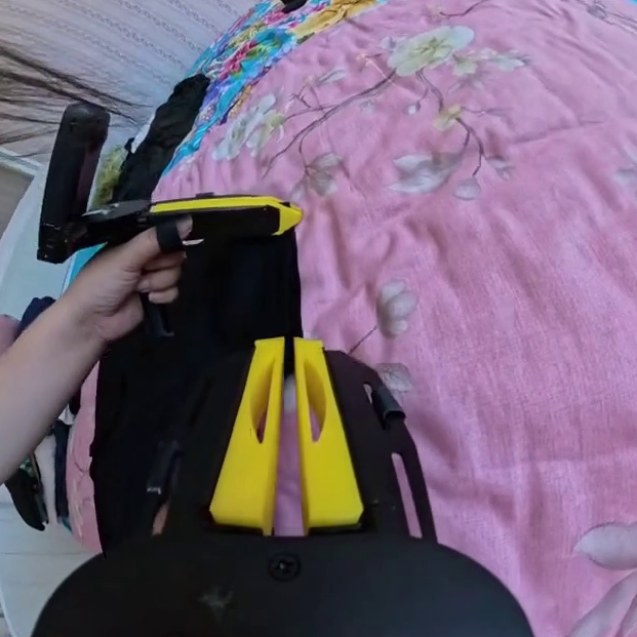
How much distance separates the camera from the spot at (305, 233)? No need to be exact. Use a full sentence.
Judging by eye, the spot at (305, 233) is 25 centimetres from the camera.
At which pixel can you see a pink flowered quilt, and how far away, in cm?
(530, 248), 14 centimetres
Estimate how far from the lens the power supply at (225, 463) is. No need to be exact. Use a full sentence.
I don't see the power supply anywhere in the frame.
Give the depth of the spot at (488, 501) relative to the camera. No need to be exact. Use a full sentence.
Along the camera's viewing axis, the spot at (488, 501) is 12 centimetres out.
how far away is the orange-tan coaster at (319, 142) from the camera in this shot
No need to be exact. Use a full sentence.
I'd need a view that shows the orange-tan coaster, and this one doesn't.
